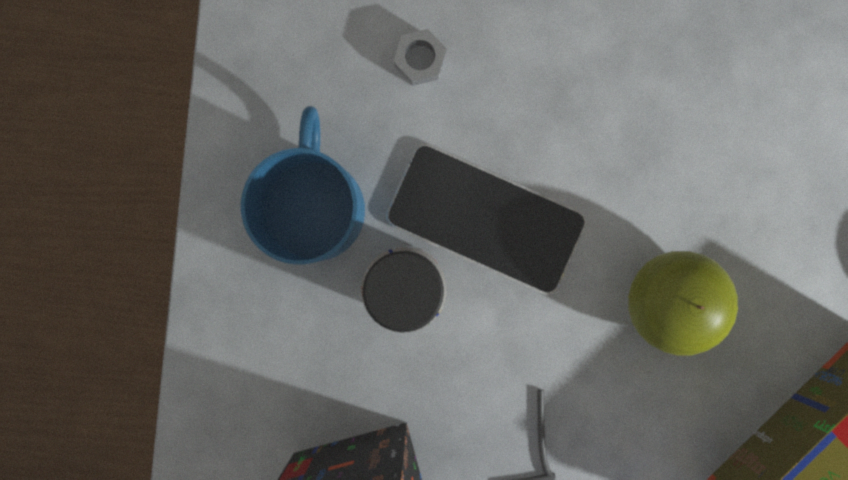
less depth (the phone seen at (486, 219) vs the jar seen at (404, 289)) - The jar.
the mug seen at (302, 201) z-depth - 669 mm.
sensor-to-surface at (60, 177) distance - 1543 mm.
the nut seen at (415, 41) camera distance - 656 mm.
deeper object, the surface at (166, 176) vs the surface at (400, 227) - The surface at (166, 176).
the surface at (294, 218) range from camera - 669 mm.
